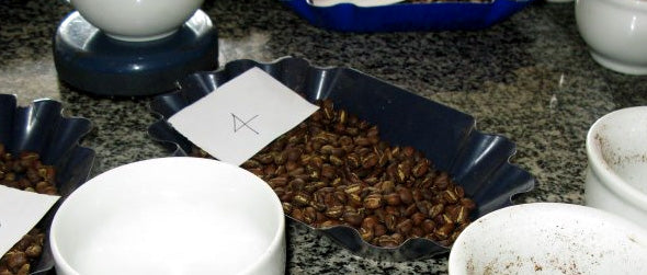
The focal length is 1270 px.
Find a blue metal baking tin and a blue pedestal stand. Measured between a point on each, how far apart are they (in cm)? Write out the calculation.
Blue metal baking tin: pixel (395, 127), depth ~ 70.3 cm
Blue pedestal stand: pixel (133, 58), depth ~ 73.7 cm
Difference across the image ~ 15.6 cm
Depth difference = 73.7 - 70.3 = 3.4 cm
Straight-line distance = sqrt(difference across the image**2 + depth difference**2) = sqrt(15.6**2 + 3.4**2) = 16.0 cm
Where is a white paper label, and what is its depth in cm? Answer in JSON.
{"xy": [241, 116], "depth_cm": 71.3}
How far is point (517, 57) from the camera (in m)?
0.84
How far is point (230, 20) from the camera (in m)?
0.88
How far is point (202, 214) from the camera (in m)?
0.59
